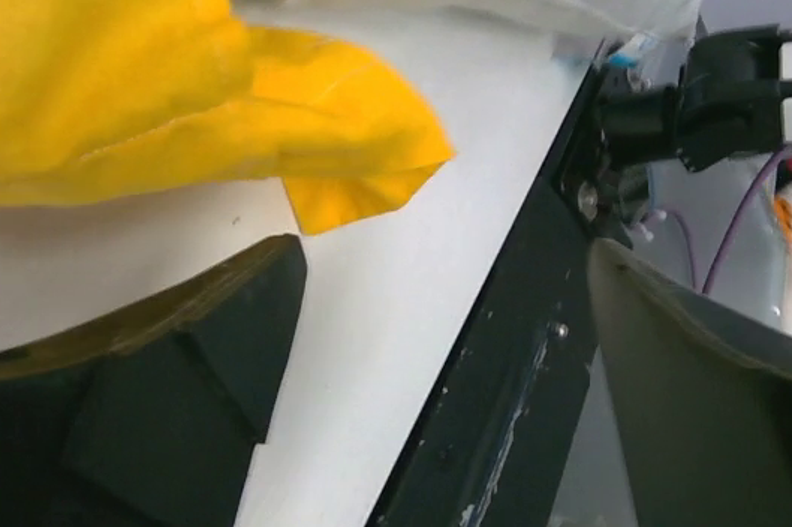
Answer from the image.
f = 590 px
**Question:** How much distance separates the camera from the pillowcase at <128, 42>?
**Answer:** around 13.1 cm

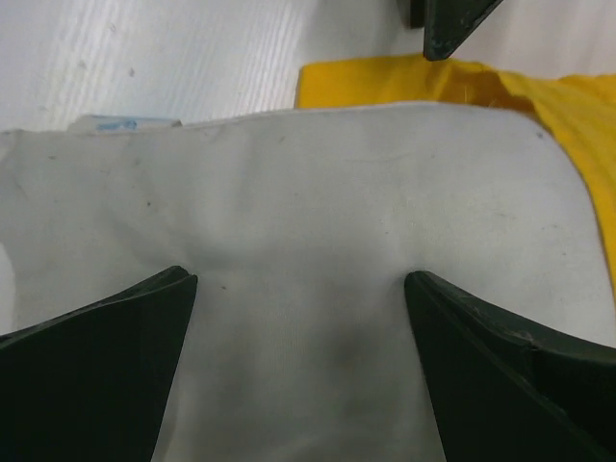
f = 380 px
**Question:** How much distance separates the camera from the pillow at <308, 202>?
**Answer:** around 14.9 cm

